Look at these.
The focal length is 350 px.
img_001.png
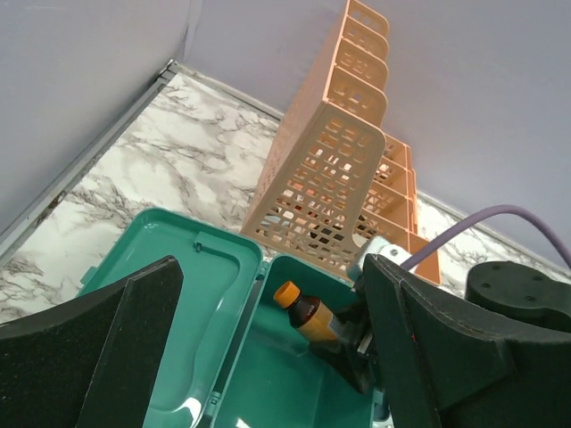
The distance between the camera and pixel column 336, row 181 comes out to 17.0 inches.
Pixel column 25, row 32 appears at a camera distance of 12.7 inches.
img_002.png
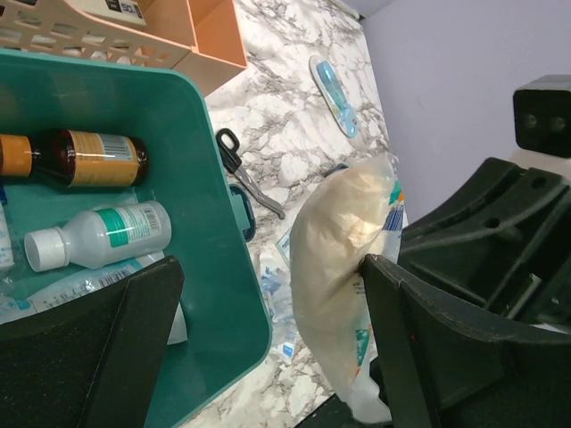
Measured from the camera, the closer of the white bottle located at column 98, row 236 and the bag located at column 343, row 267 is the bag.
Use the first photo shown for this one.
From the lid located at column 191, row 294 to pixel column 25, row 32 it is 11.7 inches.
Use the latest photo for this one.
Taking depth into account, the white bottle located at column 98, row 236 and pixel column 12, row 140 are 3.3 inches apart.
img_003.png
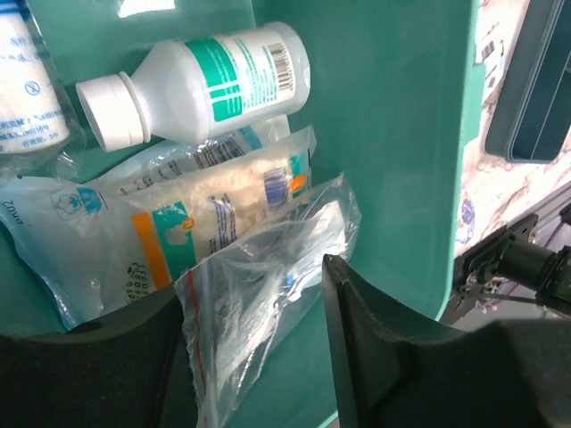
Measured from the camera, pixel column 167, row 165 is 6.8 inches away.
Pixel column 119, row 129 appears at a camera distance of 5.5 inches.
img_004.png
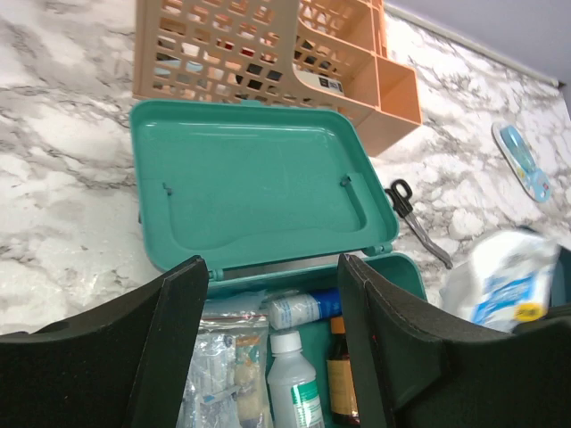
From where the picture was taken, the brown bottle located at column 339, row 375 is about 13.2 inches away.
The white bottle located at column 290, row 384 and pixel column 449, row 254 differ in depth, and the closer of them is the white bottle located at column 290, row 384.
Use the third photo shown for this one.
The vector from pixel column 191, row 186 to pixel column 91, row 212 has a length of 1.6 inches.
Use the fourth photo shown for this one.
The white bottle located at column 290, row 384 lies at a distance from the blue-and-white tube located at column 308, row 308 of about 2.8 inches.
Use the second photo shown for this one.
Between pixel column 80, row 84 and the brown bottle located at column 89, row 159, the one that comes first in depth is pixel column 80, row 84.
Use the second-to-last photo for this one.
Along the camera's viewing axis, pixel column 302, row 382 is 5.9 inches out.
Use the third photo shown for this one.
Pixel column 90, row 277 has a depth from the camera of 5.7 inches.
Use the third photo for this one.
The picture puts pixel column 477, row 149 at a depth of 15.2 inches.
